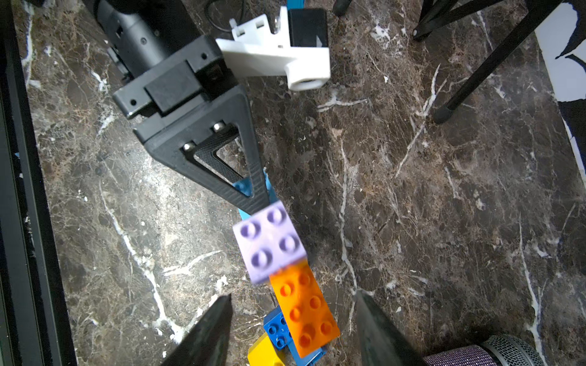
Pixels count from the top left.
Input: what depth is the blue brick at (275, 327) at
a: 12.0cm
b: 3.2cm
c: 6.2cm
d: 23.5cm
Output: d
Input: Along the viewing direction, how far away is the lilac brick at (267, 238)?
a: 6.6cm
b: 14.1cm
c: 64.2cm
d: 30.1cm
Output: b
Input: i wonder if the lilac brick at (267, 238) is wider than 6cm
a: Yes
b: No
Output: b
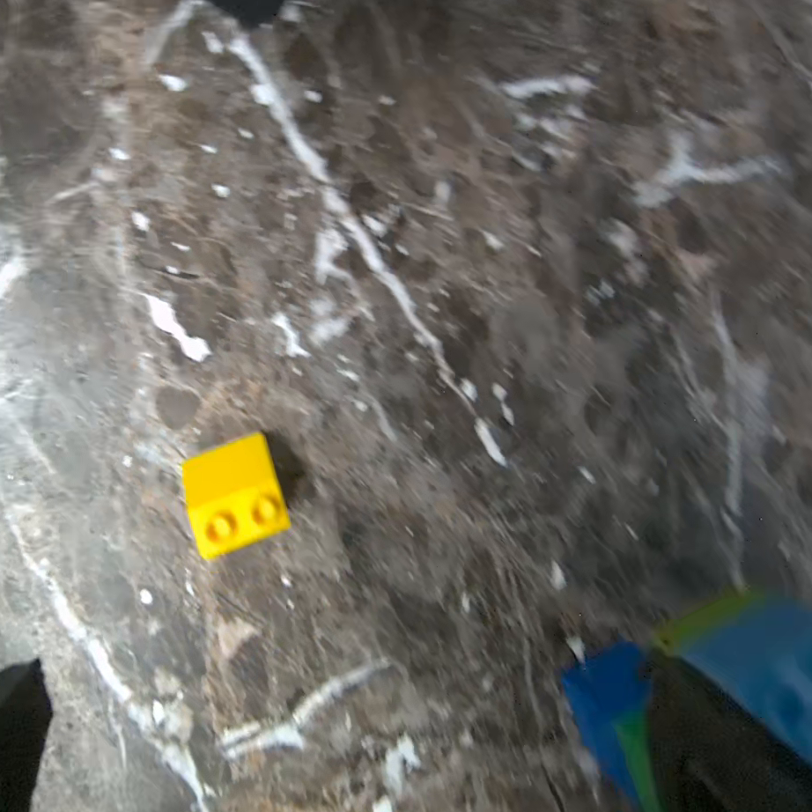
Input: what depth is the yellow lego brick at (233, 497) at
a: 11.5cm
b: 36.4cm
c: 20.5cm
Output: c
Input: i wonder if the yellow lego brick at (233, 497) is wider than 5cm
a: No
b: Yes
Output: a
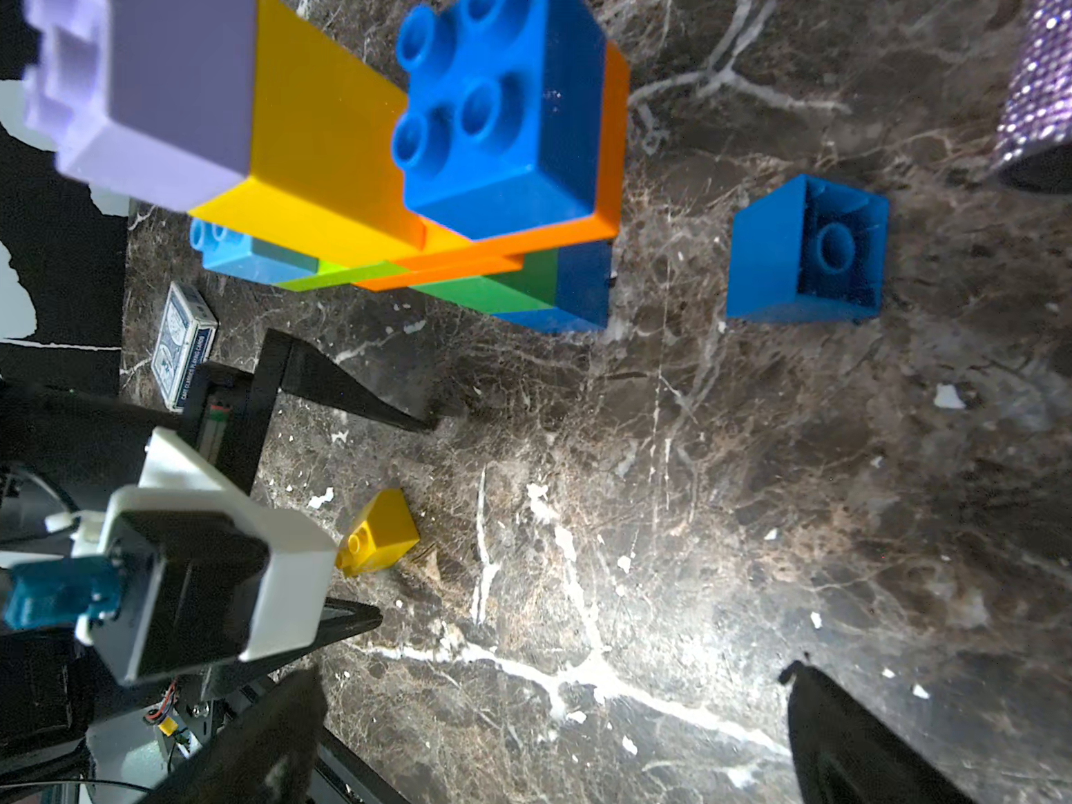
Input: what depth is the yellow lego brick at (382, 537) at
a: 40.3cm
b: 24.6cm
Output: b
